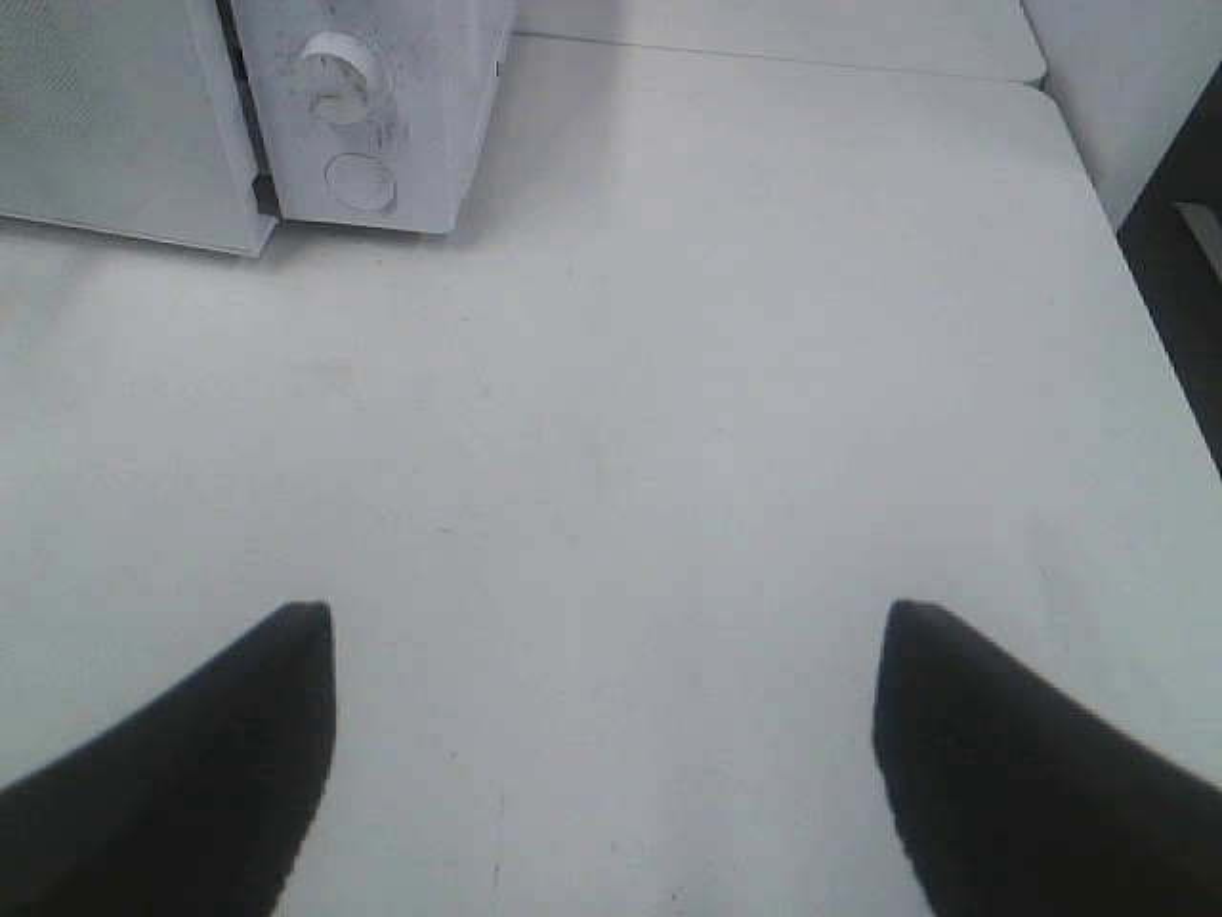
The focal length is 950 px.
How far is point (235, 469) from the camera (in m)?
0.43
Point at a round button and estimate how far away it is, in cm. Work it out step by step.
Pixel: (363, 182)
Edge pixels: (326, 175), (393, 188)
Apparent span = √((393 − 326)² + (188 − 175)²) = 68 px
Real span ≈ 3.4 cm
Depth = focal length × real span ÷ apparent span = 950 × 3.4 ÷ 68 = 47.5 cm
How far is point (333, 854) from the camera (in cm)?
33.3
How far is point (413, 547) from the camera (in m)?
0.41
